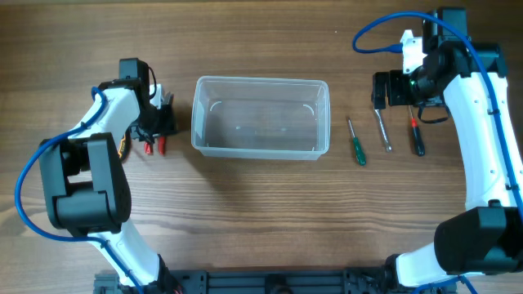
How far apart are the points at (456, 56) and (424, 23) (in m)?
0.13
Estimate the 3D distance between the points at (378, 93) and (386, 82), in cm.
2.6
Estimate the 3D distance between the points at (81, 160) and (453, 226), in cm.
49.6
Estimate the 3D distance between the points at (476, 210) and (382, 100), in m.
0.33
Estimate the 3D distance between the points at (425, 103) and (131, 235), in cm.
55.6
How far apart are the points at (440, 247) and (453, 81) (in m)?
0.22
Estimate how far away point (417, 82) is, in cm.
61.7
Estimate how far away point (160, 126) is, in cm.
83.8
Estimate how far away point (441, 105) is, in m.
0.69
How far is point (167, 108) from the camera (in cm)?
85.1
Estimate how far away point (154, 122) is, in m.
0.81
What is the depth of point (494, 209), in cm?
41.0
